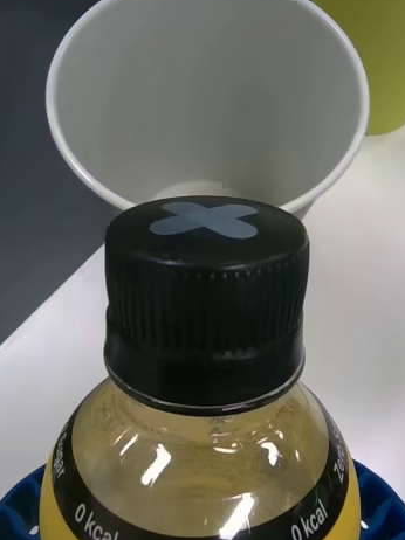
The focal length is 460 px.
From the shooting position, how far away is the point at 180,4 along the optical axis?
0.36m

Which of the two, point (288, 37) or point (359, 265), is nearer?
point (288, 37)

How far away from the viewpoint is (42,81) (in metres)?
1.58

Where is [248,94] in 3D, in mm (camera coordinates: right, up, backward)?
(41, 156, -421)

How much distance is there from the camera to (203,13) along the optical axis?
365 mm

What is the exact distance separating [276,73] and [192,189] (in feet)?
0.55

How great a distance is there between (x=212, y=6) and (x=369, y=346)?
344 millimetres

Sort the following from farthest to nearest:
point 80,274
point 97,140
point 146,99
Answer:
point 80,274 → point 146,99 → point 97,140

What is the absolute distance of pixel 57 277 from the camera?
4.300 feet

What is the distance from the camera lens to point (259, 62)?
0.39m

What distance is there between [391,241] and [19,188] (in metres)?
1.20

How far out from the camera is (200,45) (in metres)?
0.39

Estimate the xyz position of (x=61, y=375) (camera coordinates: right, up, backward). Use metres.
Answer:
(-0.141, -0.106, -0.454)

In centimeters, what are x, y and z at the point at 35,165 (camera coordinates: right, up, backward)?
(-51.8, 32.4, -145.1)

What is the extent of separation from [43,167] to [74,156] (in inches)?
49.80

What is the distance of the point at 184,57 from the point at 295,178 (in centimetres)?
13.9

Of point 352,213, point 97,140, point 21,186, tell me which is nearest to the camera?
point 97,140

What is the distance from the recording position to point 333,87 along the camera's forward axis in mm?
337

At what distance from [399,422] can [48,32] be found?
1729 mm

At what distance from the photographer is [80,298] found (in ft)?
1.59

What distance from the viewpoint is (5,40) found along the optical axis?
1650 millimetres
